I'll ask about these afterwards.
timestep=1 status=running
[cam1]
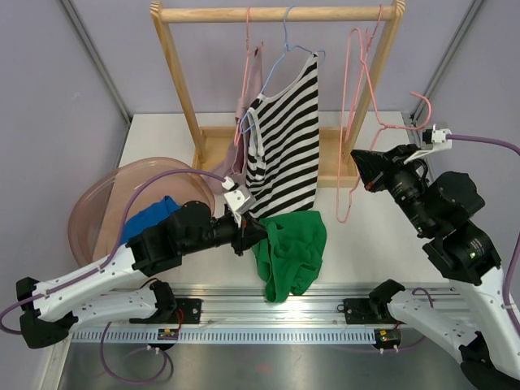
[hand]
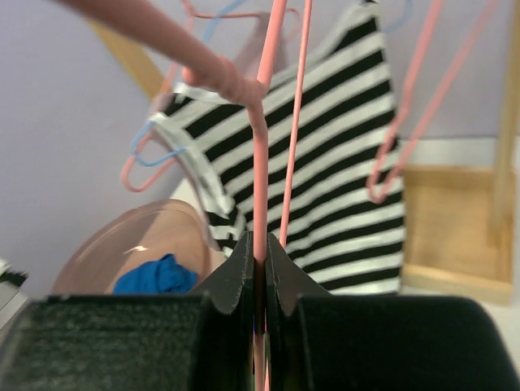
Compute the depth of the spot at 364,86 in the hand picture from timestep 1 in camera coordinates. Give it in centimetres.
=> The spot at 364,86 in the hand picture from timestep 1 sits about 41.6 cm away.
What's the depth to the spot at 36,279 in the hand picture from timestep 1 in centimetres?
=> The spot at 36,279 in the hand picture from timestep 1 sits about 75.0 cm away.
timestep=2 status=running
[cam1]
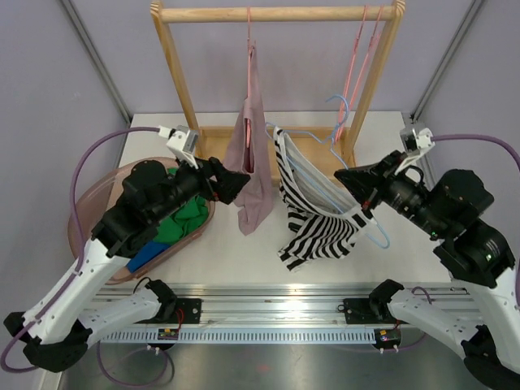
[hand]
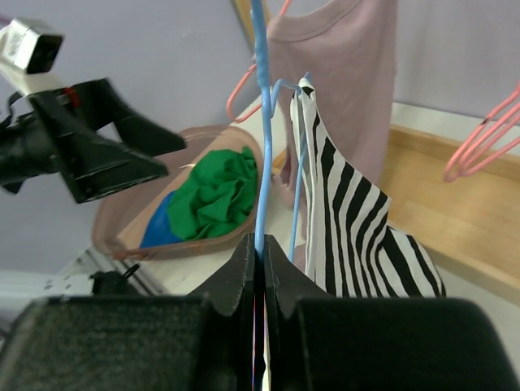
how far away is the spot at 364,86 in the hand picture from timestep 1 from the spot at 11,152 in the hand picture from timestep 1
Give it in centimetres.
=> About 74.0 cm apart.
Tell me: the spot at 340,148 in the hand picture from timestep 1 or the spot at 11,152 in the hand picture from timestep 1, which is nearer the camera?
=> The spot at 340,148 in the hand picture from timestep 1 is nearer the lens.
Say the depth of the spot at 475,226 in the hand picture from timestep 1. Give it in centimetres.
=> Approximately 55.1 cm.
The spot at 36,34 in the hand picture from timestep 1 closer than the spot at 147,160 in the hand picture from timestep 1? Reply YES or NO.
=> YES
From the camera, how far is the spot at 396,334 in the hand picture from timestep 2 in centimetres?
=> The camera is 3.1 cm from the spot at 396,334 in the hand picture from timestep 2.
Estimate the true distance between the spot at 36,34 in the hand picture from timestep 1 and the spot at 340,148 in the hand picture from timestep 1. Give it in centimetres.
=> I'd say 73.6 cm.
